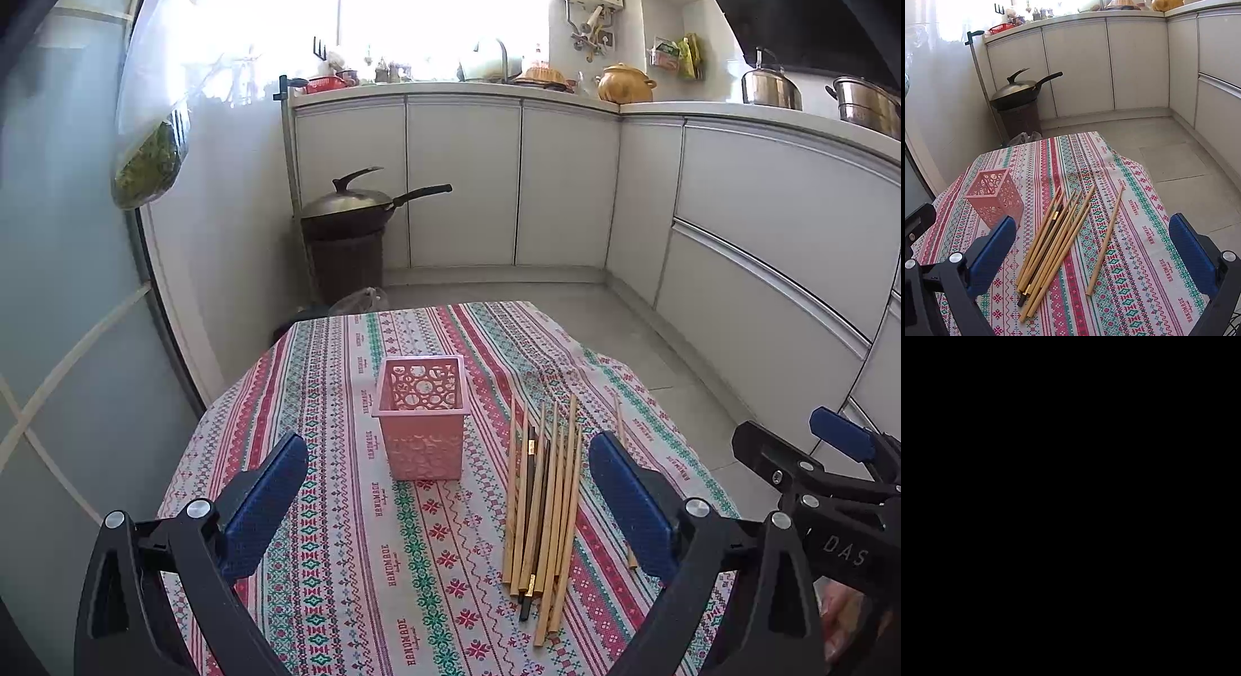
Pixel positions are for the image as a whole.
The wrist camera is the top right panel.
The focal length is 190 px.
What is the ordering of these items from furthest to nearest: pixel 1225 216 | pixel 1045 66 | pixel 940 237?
pixel 1045 66, pixel 1225 216, pixel 940 237

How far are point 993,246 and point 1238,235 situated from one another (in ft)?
2.37

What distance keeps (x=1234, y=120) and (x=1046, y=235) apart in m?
0.76

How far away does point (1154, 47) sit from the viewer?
3.156ft

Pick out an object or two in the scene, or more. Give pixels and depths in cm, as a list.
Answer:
- single chopstick (1105,240): 29.4 cm

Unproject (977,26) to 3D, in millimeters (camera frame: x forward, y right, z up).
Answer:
(863, -653, 900)

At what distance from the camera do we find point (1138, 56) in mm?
1013

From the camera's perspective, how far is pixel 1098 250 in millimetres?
284

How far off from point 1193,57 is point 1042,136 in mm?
1065

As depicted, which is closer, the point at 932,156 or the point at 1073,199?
the point at 1073,199

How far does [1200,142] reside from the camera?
0.89 metres

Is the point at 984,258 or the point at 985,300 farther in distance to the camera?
the point at 985,300

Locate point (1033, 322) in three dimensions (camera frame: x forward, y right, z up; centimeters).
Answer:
(19.8, -6.2, -21.5)

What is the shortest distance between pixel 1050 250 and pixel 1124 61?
116.3cm

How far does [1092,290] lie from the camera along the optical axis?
0.23 m

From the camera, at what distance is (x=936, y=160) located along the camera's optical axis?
0.65 m

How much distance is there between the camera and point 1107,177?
16.98 inches

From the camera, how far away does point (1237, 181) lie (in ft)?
1.91
